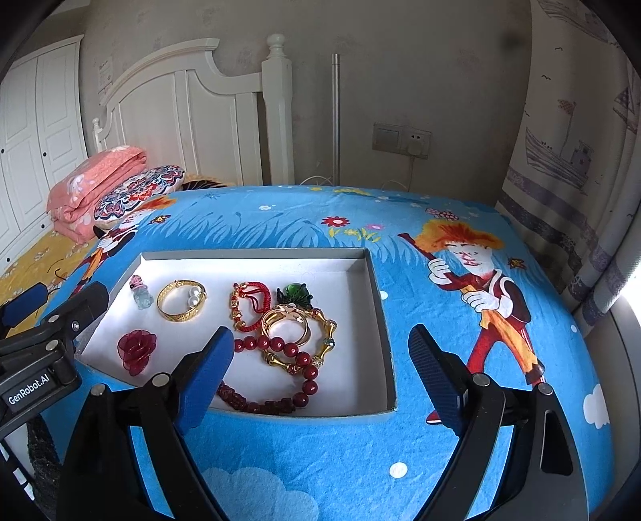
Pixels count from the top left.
What distance is there between the spot at pixel (450, 292) and the spot at pixel (263, 205)? (in inches) Digits only.
Answer: 12.8
Is the spot at pixel (302, 395) less than 4 inches from the camera?
Answer: no
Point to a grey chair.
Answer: not in this picture
Where in the image can you see the red rose brooch?
Answer: (136, 350)
